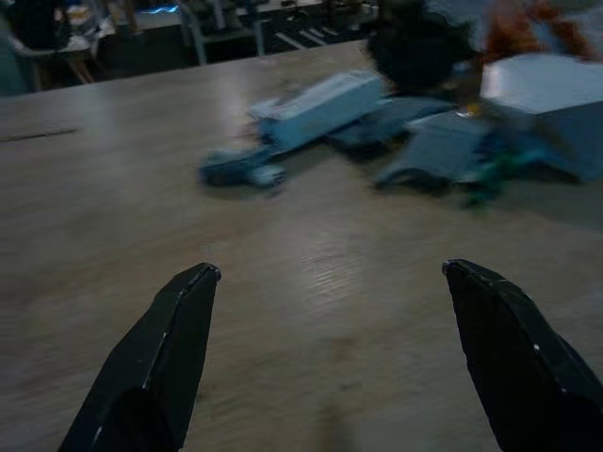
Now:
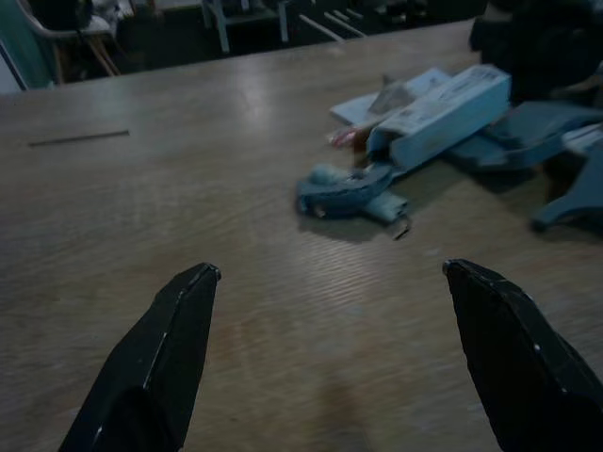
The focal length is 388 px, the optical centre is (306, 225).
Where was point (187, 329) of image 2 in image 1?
on the gripper
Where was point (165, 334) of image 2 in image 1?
on the gripper
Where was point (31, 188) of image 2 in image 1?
out of view
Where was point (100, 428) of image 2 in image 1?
on the gripper
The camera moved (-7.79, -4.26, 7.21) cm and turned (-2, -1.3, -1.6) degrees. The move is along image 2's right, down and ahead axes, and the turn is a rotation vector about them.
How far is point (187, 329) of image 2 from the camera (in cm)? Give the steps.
Match in image 1: it moves with the camera, so can't triangulate
Depth: about 8.1 cm
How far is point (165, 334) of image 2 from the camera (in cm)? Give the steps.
Match in image 1: it moves with the camera, so can't triangulate
Depth: about 7.2 cm
